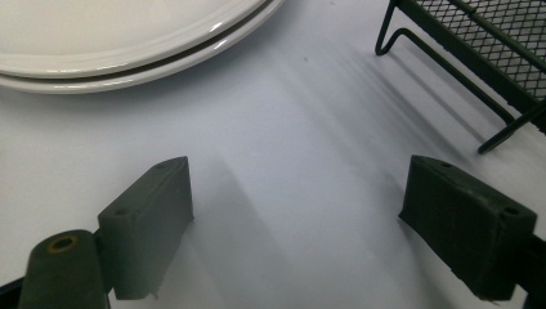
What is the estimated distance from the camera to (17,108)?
0.435 ft

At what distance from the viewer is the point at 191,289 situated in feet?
0.30

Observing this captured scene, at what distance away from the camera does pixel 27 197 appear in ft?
0.37

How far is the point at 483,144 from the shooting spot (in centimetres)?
10.7

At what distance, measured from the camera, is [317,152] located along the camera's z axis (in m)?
0.11

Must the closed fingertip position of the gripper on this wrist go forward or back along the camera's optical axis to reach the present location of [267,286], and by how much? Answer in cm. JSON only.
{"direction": "back", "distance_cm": 2.0}

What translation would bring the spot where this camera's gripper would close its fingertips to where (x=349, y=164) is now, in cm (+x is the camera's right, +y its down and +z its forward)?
(2.2, -0.2, -0.2)

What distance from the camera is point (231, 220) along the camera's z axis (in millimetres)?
103

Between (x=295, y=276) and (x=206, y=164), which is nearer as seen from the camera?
(x=295, y=276)

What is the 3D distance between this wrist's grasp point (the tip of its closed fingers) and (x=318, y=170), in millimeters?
10

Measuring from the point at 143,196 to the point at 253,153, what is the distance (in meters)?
0.06

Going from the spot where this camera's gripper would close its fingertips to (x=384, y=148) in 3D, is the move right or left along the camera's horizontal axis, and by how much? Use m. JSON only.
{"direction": "right", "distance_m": 0.036}

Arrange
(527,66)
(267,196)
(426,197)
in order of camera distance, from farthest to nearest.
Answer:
(527,66), (267,196), (426,197)

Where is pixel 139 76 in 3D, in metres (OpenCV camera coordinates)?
(-0.053, -0.031, 0.112)

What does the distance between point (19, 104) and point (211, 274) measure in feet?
0.41

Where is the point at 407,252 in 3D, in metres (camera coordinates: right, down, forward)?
(0.046, 0.034, 0.095)

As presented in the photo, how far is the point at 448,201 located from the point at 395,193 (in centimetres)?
3.5

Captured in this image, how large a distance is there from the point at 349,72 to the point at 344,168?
5.0cm

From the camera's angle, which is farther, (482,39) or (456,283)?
(482,39)

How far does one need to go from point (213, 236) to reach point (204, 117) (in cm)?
5.3

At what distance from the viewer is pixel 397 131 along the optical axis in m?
0.12

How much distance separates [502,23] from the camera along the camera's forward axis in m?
0.14

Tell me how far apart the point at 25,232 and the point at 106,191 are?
0.103 ft

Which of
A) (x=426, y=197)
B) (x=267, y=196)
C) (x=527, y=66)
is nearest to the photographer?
(x=426, y=197)

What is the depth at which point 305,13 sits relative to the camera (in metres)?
0.15

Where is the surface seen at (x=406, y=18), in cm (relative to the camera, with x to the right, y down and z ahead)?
(7.1, -7.1, 14.7)

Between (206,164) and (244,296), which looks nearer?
(244,296)
